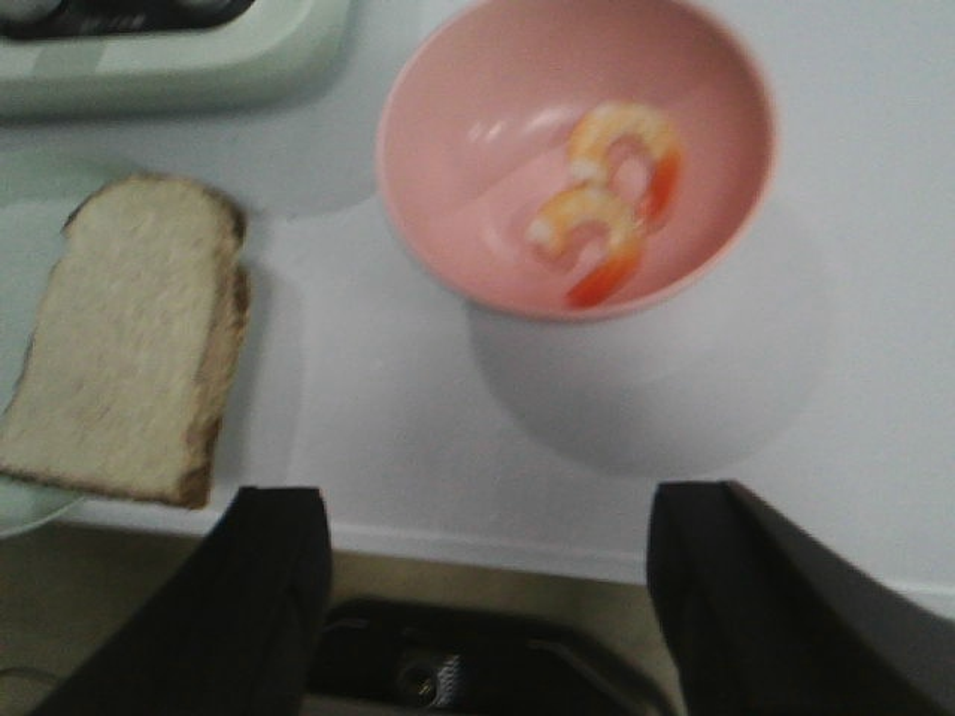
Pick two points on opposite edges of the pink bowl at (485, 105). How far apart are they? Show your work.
Physical span ≈ 13.1 cm
Opposite edges: (378, 159), (772, 159)
Apparent span = 772 - 378 = 394 px
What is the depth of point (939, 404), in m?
0.25
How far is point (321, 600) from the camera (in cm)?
11.2
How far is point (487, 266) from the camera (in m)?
0.28
